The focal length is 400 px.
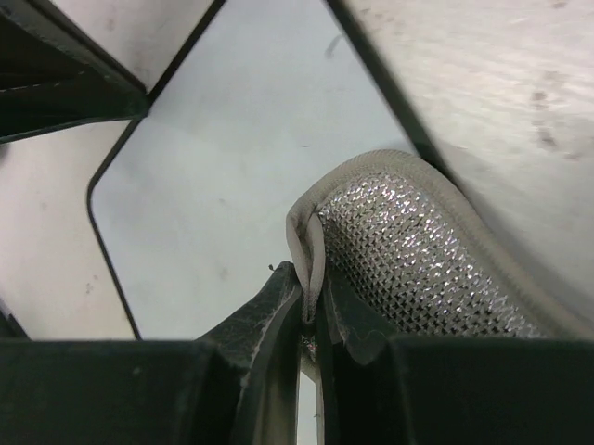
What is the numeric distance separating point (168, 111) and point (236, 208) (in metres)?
0.07

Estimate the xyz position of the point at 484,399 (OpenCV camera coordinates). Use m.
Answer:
(0.015, 0.014, 0.031)

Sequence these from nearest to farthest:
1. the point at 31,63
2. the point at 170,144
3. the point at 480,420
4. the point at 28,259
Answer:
1. the point at 480,420
2. the point at 31,63
3. the point at 170,144
4. the point at 28,259

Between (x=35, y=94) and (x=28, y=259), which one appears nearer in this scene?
(x=35, y=94)

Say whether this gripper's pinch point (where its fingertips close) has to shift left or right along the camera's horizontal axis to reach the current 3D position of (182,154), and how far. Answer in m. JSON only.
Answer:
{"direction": "left", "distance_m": 0.063}

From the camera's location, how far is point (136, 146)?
0.771 ft

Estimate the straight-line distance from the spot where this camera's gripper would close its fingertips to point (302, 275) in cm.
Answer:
2.0

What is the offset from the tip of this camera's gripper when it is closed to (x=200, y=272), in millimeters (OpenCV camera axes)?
(-54, 8, 62)

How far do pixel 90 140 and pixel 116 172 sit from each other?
3.6cm

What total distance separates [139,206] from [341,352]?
0.657 feet

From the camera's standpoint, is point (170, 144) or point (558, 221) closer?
point (558, 221)

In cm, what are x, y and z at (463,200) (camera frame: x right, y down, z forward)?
(5.2, -0.7, 12.2)

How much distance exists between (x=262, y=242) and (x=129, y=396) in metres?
0.15

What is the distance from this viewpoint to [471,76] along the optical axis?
12.1 centimetres

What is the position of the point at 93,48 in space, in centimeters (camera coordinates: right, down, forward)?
(-9.2, -7.9, 18.5)

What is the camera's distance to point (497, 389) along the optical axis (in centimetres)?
3.1

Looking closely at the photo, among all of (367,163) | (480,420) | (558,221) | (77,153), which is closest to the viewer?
(480,420)

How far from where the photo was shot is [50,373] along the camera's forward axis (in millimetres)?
33

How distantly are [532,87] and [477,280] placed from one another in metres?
0.06

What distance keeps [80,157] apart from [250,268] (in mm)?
168

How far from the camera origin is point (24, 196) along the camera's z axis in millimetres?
345

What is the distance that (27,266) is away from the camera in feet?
1.18

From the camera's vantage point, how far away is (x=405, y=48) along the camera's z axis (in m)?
0.13

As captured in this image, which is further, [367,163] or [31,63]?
[31,63]

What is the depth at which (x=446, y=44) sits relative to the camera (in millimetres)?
124

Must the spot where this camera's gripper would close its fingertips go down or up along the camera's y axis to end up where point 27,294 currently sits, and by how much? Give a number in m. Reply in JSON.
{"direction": "down", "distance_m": 0.046}

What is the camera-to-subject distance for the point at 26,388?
3.3 centimetres
